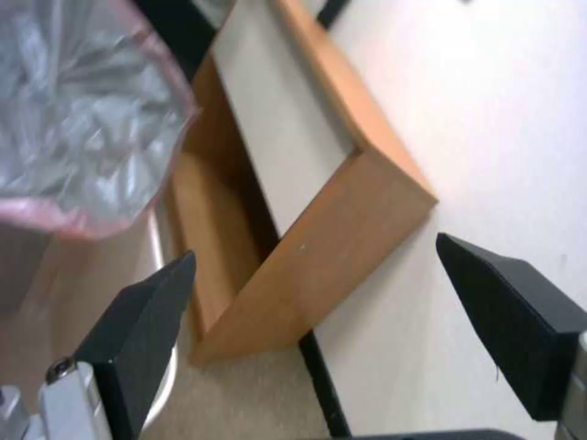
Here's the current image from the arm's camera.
depth at point (185,116) = 365 mm
foreground pick, point (491,213) vs point (331,182) = Point (331,182)
point (508,236) distance from viewpoint = 527 mm
Distance (point (441,128), point (202,404)) = 635 mm
